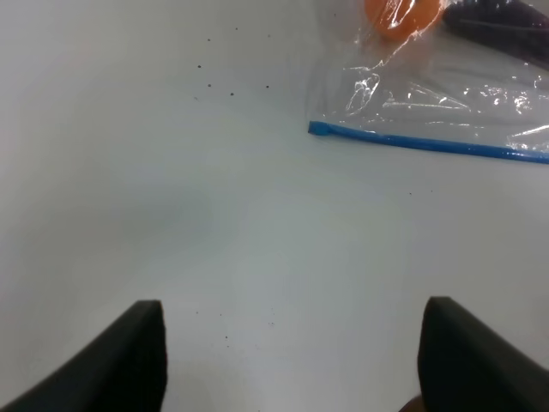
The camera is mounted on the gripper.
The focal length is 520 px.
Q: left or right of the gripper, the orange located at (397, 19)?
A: right
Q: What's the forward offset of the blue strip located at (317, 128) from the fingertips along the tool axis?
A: about 347 mm
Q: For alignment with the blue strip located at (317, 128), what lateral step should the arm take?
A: 33 mm right
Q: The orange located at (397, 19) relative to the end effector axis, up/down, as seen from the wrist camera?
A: 46 mm up
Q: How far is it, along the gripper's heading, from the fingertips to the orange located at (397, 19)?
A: about 430 mm
